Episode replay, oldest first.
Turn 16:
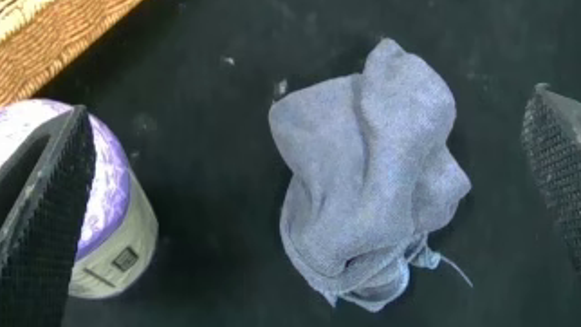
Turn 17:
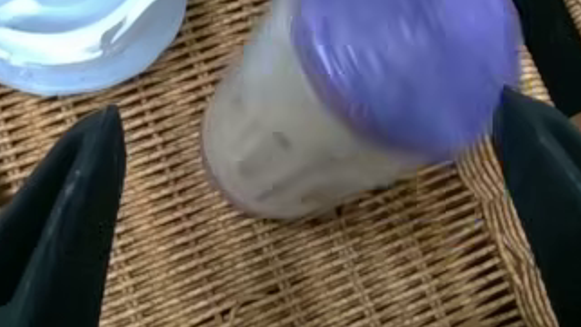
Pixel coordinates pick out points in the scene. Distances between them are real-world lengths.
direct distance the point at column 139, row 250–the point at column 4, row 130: 7cm
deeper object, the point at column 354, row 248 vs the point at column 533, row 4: the point at column 533, row 4
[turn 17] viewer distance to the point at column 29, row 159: 23cm
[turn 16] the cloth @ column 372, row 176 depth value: 27cm
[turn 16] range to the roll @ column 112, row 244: 22cm
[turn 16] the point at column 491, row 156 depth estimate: 35cm
